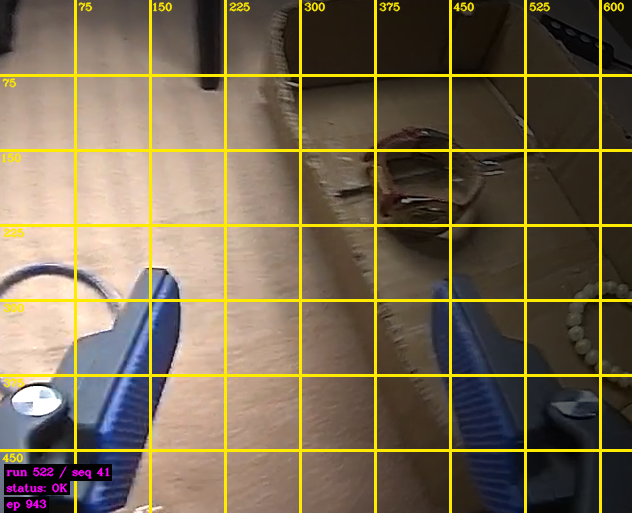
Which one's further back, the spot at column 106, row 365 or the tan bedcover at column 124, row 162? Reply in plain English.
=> It would be the tan bedcover at column 124, row 162.
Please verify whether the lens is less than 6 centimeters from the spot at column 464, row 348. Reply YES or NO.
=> NO
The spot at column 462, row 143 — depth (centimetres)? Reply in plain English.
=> It's roughly 34.4 centimeters from the lens.
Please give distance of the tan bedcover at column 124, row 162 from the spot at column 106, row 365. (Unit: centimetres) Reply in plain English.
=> They're about 23.3 centimeters apart.
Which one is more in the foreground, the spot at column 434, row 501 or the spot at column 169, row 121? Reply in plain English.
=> The spot at column 434, row 501 sits closer.
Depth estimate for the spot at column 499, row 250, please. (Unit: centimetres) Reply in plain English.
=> Close to 31.2 centimeters.
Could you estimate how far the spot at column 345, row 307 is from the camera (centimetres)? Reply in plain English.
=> About 28.3 centimeters from the camera.
